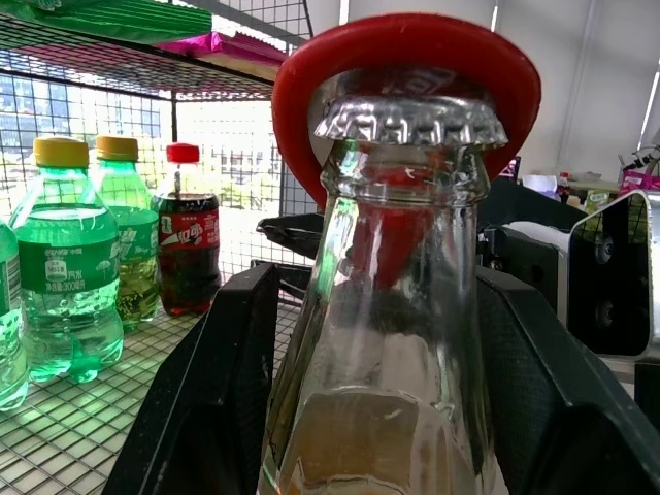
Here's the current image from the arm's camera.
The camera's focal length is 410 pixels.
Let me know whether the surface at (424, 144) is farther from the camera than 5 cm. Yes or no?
Yes
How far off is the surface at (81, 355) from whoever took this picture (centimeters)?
Approximately 26.7 cm
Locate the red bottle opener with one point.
(407, 62)
